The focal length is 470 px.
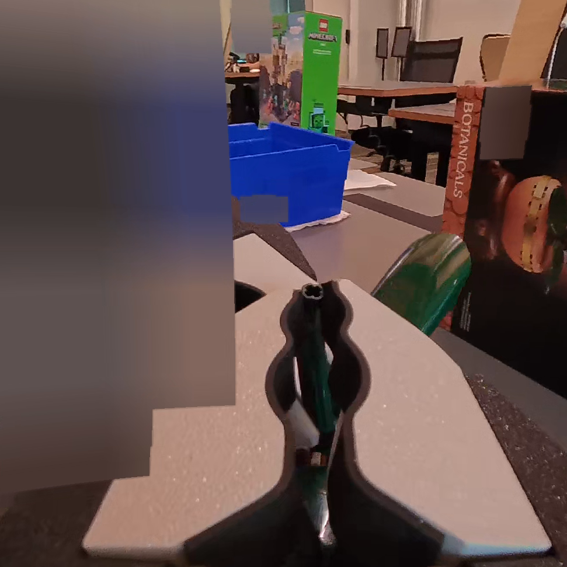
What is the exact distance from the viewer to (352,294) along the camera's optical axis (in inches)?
4.68

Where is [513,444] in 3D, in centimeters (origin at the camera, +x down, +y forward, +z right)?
(2.7, 7.3, 3.9)

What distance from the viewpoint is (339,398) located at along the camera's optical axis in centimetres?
10.4

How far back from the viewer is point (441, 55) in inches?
123.82

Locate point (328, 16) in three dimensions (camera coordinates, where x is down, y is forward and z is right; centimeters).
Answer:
(-51.1, 97.3, 10.0)

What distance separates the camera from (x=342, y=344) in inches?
3.99

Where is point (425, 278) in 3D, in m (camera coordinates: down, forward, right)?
(0.000, 0.179, 0.057)

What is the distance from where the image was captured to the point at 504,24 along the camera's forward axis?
15.867 ft

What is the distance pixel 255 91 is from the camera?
14.339ft

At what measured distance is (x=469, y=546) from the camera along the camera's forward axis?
58 mm

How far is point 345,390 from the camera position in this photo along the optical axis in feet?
0.334

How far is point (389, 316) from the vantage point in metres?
0.109
